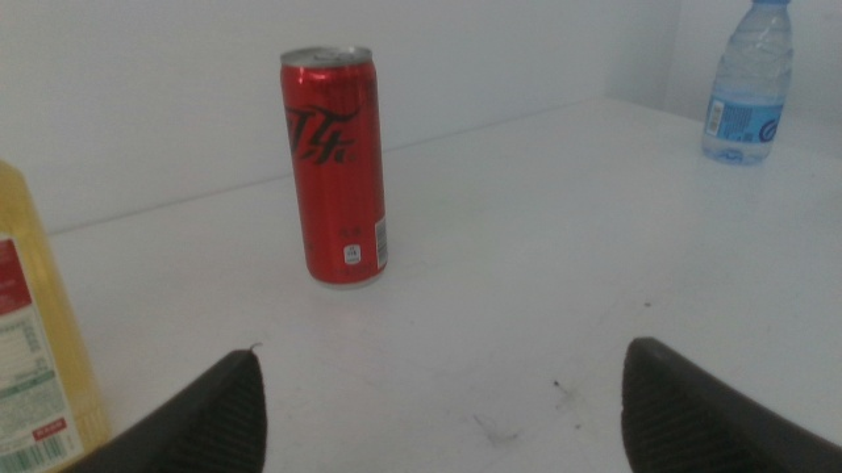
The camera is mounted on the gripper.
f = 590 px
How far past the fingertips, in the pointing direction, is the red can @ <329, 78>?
9.4 inches

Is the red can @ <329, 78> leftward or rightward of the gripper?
left

